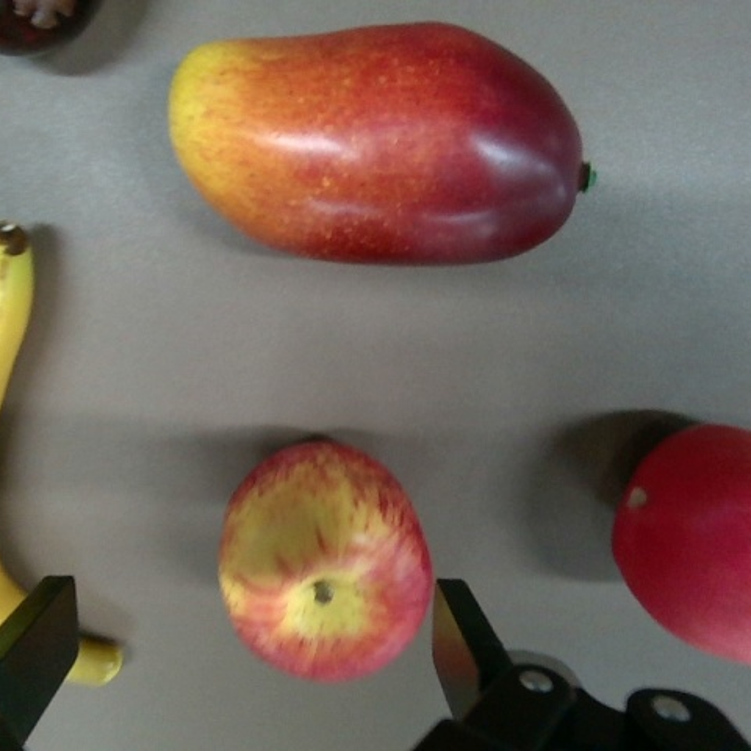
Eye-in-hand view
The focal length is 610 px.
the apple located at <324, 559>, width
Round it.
7 cm
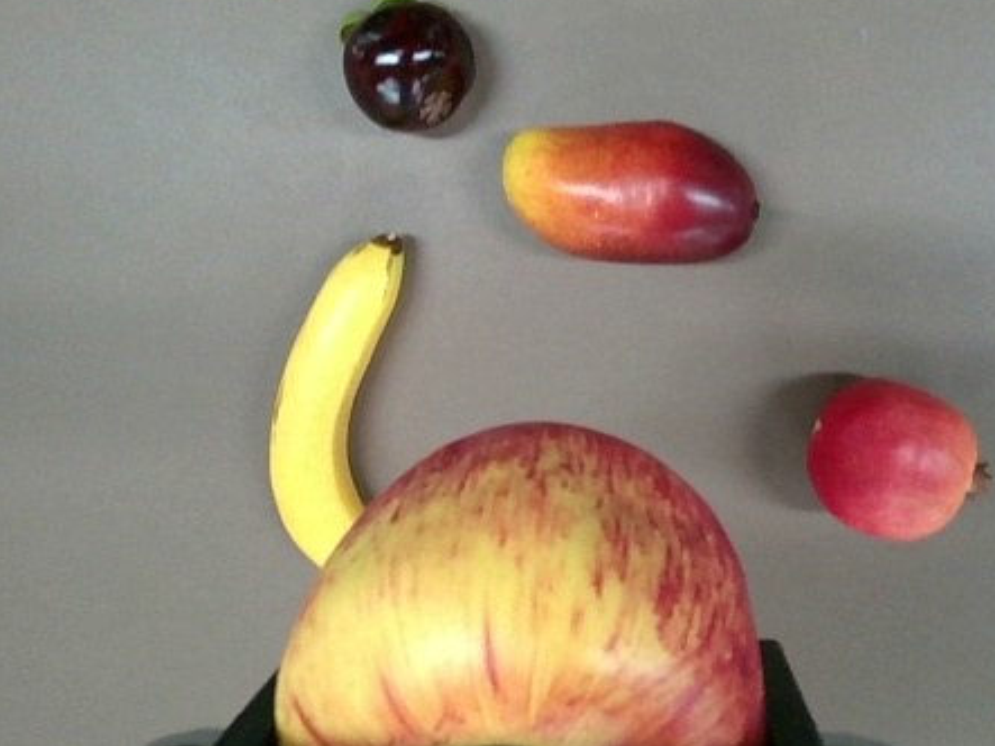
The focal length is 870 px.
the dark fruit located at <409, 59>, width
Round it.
6 cm
